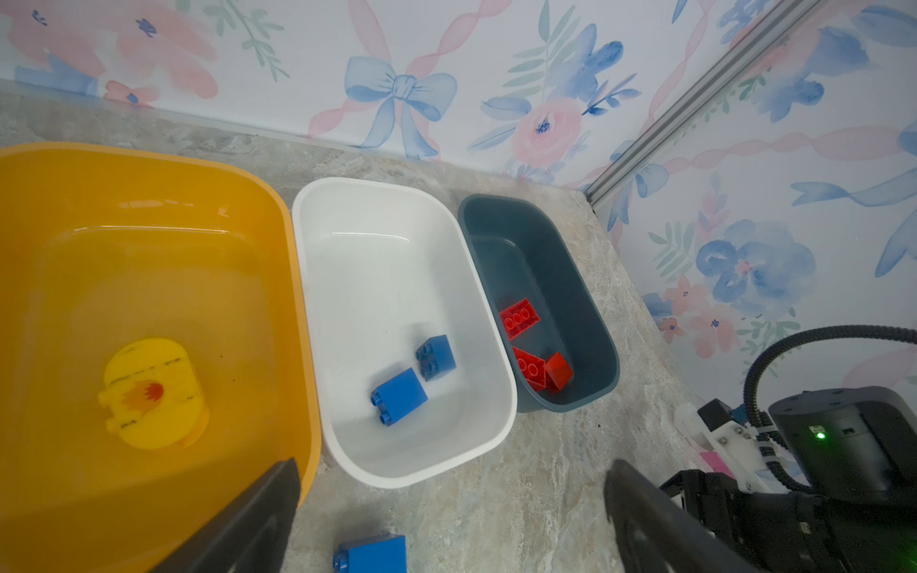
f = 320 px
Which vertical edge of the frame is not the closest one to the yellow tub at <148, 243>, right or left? right
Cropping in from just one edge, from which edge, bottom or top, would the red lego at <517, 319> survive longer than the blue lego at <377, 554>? bottom
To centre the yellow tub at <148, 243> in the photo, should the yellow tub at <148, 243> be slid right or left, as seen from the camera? right
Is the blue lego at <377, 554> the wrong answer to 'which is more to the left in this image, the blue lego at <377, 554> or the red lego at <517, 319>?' no
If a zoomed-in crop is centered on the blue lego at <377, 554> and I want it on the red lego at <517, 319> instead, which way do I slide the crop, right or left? right
